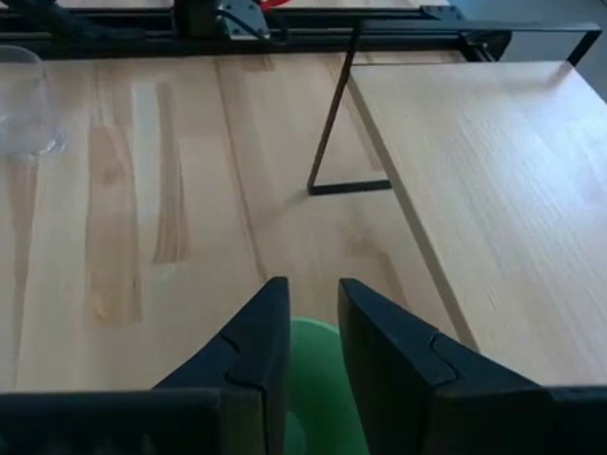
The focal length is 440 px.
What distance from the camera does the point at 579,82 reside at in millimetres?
355

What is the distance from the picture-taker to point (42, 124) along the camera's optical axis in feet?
1.390

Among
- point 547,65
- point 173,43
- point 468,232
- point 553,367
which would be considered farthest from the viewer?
point 173,43

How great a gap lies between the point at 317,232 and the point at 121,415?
0.380 metres

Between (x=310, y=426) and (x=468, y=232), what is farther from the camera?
(x=310, y=426)

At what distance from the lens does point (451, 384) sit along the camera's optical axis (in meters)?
0.062

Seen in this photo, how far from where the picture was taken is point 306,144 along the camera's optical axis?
474 millimetres

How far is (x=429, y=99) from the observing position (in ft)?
1.015

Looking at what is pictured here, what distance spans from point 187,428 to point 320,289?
34.8 centimetres

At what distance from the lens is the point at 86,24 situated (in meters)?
0.476

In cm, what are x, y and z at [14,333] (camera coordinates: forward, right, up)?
(31.3, -21.5, -7.9)

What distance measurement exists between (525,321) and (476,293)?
27 mm

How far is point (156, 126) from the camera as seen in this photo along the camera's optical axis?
1.481 ft

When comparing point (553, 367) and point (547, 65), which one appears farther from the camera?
point (547, 65)

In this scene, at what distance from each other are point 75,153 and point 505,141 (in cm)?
37.6

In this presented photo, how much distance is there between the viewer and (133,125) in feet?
1.468

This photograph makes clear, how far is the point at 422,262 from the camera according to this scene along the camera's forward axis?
415 millimetres

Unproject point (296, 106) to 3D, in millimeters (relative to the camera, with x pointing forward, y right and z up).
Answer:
(506, -9, 140)

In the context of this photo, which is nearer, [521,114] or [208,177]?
[521,114]

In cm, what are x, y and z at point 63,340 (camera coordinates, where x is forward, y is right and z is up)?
(31.7, -17.9, -8.4)

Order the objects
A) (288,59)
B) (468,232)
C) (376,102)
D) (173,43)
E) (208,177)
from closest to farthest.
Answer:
(468,232), (376,102), (208,177), (173,43), (288,59)

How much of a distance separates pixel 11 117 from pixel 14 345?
23.6 cm

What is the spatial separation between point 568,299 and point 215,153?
331mm
